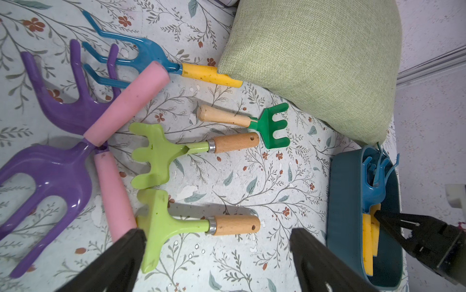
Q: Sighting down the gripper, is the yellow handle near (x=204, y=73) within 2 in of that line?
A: No
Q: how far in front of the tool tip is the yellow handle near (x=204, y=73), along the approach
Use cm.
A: 19.4
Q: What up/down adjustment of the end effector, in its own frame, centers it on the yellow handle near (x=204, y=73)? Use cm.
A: 6.8 up
